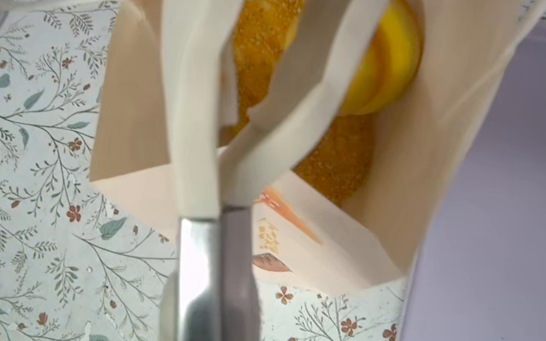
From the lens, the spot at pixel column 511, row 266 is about 35.8 centimetres away.
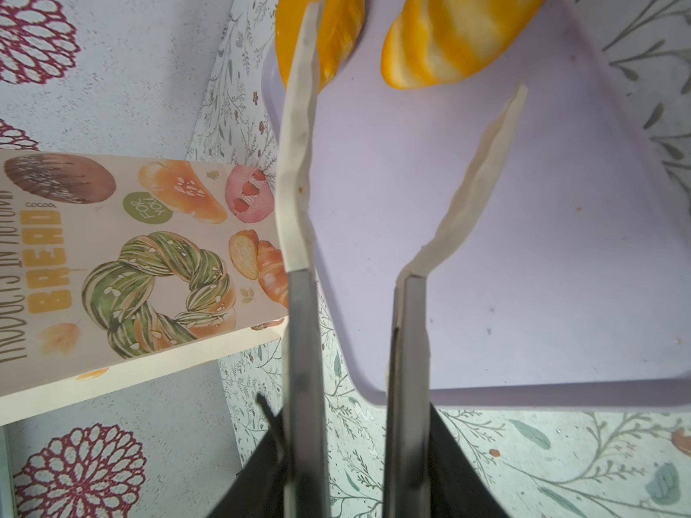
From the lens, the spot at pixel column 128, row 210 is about 27.5 centimetres away.
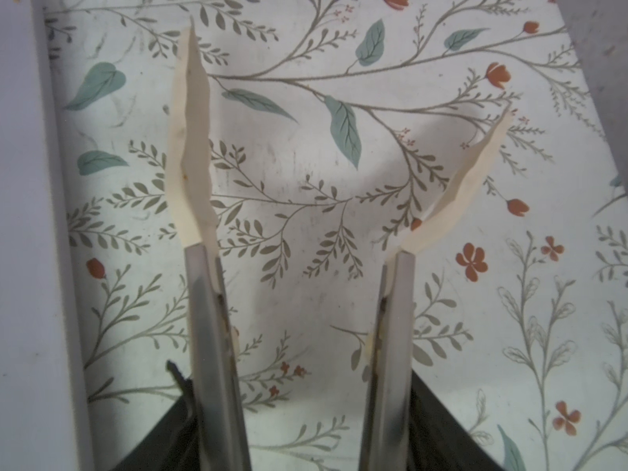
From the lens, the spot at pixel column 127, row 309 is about 11.8 centimetres away.
